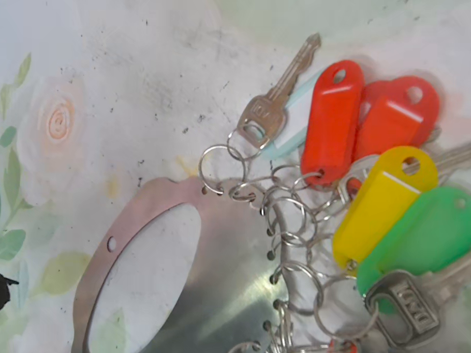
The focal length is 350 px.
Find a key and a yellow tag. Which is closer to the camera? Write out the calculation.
Key: pixel (263, 117), depth ≈ 16.4 cm
Yellow tag: pixel (391, 189), depth ≈ 12.5 cm
Comparison: 12.5 < 16.4
Closer: yellow tag
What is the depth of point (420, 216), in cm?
12.0
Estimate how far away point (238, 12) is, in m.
0.181
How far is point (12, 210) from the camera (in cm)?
27.8
